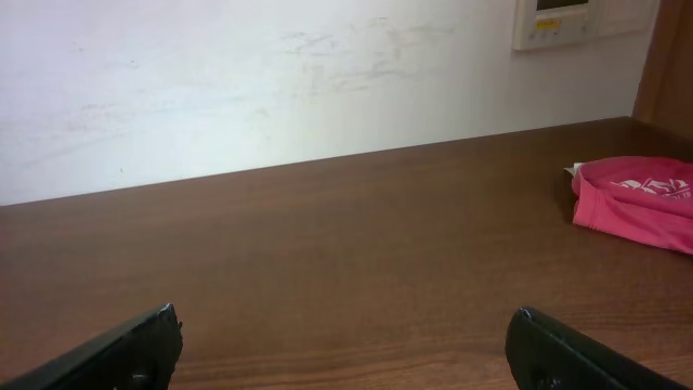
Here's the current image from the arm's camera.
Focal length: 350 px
Question: Tell me the sideways distance I'd have to cover to line up with the red garment at [639, 200].
Answer: Right by 32.1 centimeters

Question: how far in front of the tool tip is the red garment at [639, 200], along the approach
Answer: 27.2 centimeters

